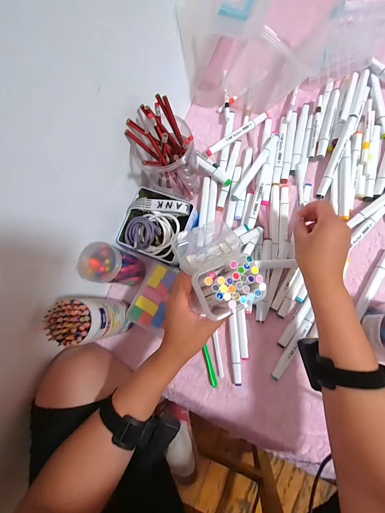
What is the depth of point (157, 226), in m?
0.43
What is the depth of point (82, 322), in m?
0.36
